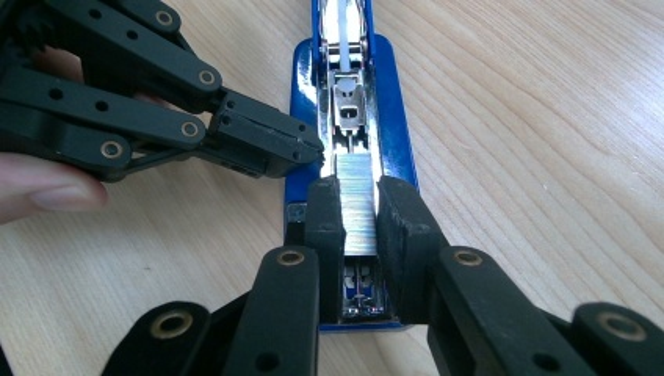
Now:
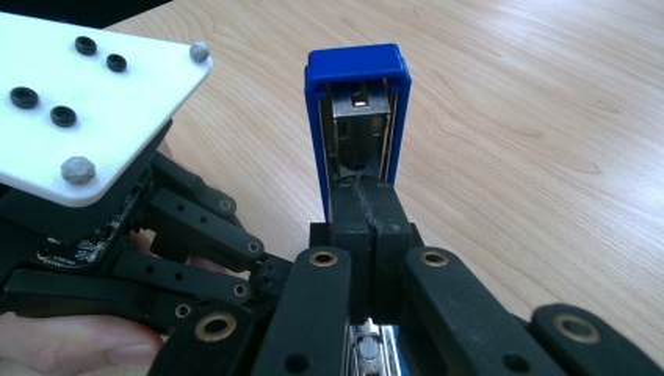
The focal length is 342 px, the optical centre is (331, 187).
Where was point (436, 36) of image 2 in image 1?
out of view
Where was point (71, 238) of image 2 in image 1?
out of view
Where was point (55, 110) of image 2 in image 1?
out of view
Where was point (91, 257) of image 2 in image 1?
out of view
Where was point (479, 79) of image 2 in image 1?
out of view
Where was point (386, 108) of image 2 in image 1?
moved
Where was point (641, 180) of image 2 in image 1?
out of view
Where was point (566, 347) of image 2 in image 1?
on the gripper
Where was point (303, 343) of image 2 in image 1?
on the gripper
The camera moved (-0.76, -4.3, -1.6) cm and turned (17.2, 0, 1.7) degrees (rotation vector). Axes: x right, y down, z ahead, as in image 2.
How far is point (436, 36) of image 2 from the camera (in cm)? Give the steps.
Match in image 1: out of view, so can't triangulate
Depth by eye ≈ 31.5 cm
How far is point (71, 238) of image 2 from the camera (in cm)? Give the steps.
Match in image 1: out of view, so can't triangulate
Depth by eye ≈ 9.4 cm
